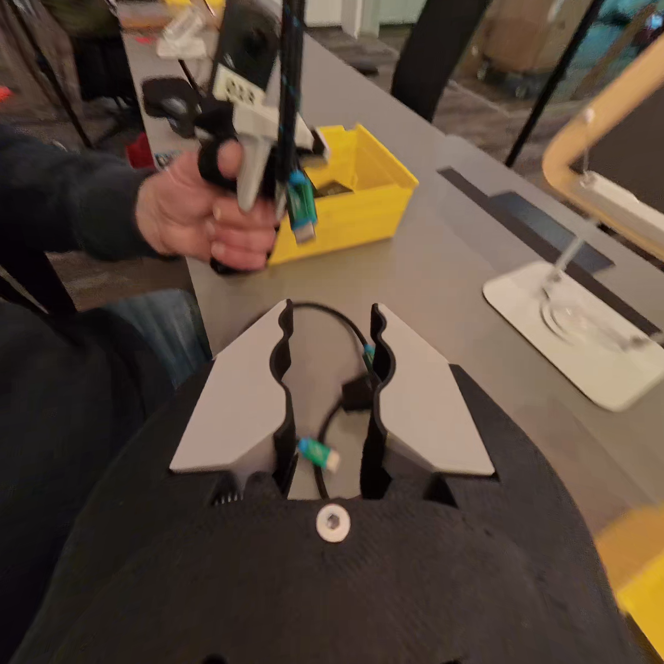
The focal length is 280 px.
**Question:** Tell me: the surface at 640,46 or the surface at 448,48, which is nearer the camera?
**Answer:** the surface at 448,48

**Question:** Tell me: the surface at 131,642 or the surface at 17,116, which is nearer the camera?
**Answer:** the surface at 131,642

**Question:** What's the depth to the surface at 294,67?
**Answer:** 11.9 centimeters

**Question:** Would you say the surface at 122,227 sits under 60 centimeters away from the camera? (yes/no)
**Answer:** yes

**Question:** Estimate how far the surface at 294,67 lies from the surface at 122,227 in the physical scene.
**Answer:** 23.6 centimeters

**Question:** Give me the range from the camera to the surface at 287,154.
**Answer:** 15.4 centimeters

**Question:** How far is the surface at 640,46 to the surface at 448,48?
**Answer:** 567.8 centimeters

**Question:** Kindly provide the distance between the surface at 287,154 and the surface at 17,116.
**Answer:** 346.8 centimeters

